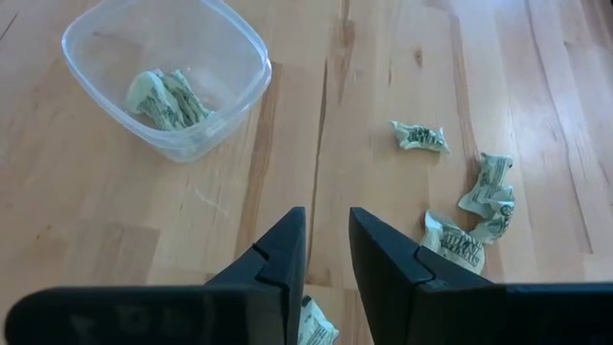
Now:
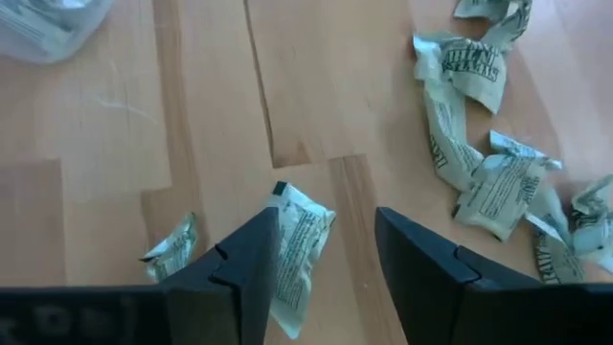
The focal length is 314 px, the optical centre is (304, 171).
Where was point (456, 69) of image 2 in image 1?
[450, 249]
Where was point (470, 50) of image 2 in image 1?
[462, 240]
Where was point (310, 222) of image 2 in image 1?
[321, 336]
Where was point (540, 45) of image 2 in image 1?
[514, 244]
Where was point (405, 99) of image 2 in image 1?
hidden
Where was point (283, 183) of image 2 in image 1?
[309, 298]
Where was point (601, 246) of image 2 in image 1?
out of view
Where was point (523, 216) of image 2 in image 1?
out of view
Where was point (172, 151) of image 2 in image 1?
[238, 249]
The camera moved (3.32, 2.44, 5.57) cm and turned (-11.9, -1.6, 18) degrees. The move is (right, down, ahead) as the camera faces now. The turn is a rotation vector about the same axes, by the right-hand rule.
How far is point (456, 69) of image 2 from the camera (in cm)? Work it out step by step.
Match in image 1: (450, 249)
Lens distortion: small
With the camera's turn undone = (450, 249) rotated by (11.9, 1.6, -18) degrees = (465, 134)
Shift in y = 134 - 69 = 65 px
Pixels from centre = 134 - 171 = -37 px
Depth = (focal length · move down - pixels from centre · move ahead) / shift = (314 · 2.44 - (-37) · 5.57) / 65 = (766.16 - (-206.09)) / 65 = 972.25 / 65 = 15.0 cm
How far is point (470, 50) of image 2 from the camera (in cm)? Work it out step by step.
Match in image 1: (462, 240)
Lens distortion: small
With the camera's turn undone = (462, 240) rotated by (11.9, 1.6, -18) degrees = (475, 122)
Shift in y = 122 - 50 = 72 px
Pixels from centre = 122 - 171 = -49 px
Depth = (focal length · move down - pixels from centre · move ahead) / shift = (314 · 2.44 - (-49) · 5.57) / 72 = (766.16 - (-272.93)) / 72 = 1039.09 / 72 = 14.4 cm
